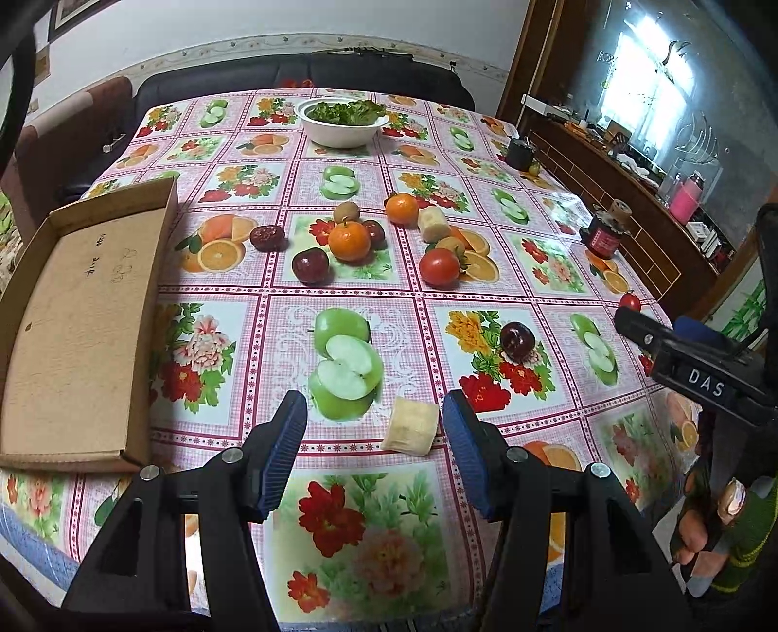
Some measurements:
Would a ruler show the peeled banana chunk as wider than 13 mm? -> Yes
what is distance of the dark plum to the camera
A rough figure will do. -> 206 mm
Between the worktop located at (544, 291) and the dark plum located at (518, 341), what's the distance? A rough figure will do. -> 113 mm
